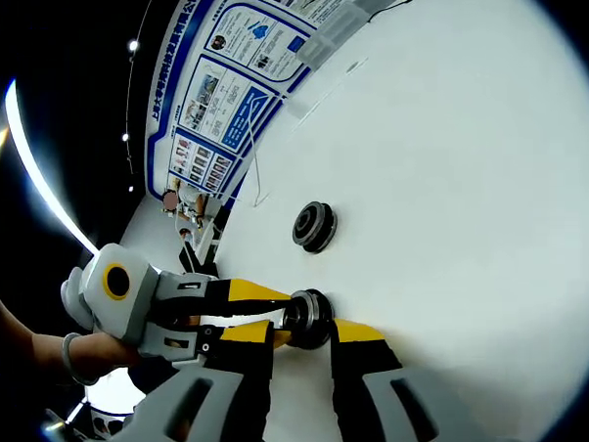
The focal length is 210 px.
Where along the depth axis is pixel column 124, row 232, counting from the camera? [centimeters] I'd estimate 330.1 centimeters.
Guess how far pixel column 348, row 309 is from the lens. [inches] The camera is 4.7 inches from pixel column 348, row 309.
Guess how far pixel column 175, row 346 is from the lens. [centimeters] Depth: 11.4 centimeters.
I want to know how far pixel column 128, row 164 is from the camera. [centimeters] Its depth is about 289.0 centimeters.
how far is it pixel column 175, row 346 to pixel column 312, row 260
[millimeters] Around 136 millimeters, point to point.
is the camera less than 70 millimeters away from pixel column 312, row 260 Nope
